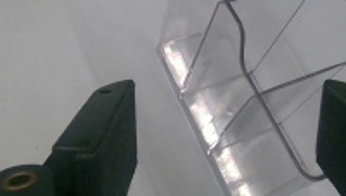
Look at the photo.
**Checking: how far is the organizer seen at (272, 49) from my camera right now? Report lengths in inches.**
Looks like 8.7 in.

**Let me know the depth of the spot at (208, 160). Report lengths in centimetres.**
The spot at (208, 160) sits about 23.5 cm away.

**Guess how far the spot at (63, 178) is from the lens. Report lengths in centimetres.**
That's 7.1 cm.

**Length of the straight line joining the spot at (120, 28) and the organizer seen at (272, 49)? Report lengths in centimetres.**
Approximately 10.8 cm.

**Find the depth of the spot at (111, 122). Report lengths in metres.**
Roughly 0.080 m.

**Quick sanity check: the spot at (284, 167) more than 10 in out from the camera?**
no

